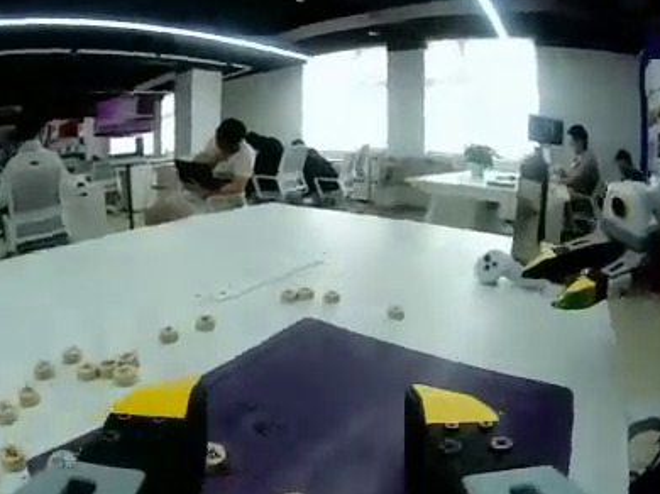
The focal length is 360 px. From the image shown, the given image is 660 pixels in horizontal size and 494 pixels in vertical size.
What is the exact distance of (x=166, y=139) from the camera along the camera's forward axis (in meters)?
5.958

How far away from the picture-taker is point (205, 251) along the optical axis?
78.3 centimetres

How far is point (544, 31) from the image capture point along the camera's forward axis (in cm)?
341.1

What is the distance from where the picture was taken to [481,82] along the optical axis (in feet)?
13.690

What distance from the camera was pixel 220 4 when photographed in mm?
3176

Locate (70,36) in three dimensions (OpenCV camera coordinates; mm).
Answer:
(-3245, -2665, 3030)

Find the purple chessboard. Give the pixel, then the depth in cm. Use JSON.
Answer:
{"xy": [388, 393], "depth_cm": 33.8}

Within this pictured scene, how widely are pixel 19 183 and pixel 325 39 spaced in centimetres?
470.6

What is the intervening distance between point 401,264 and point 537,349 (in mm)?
363

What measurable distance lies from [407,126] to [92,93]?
517.8cm

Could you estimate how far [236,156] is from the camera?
8.009ft

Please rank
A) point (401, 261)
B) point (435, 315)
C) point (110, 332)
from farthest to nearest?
point (401, 261), point (435, 315), point (110, 332)

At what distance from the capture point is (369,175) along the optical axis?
16.668ft

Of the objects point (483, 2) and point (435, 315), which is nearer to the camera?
point (435, 315)

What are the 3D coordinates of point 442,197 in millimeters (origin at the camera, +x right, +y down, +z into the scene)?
(859, -367, 2601)

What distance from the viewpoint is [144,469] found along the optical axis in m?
0.059

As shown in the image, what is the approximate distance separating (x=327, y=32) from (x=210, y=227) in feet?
14.547

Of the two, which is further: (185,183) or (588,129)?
(588,129)
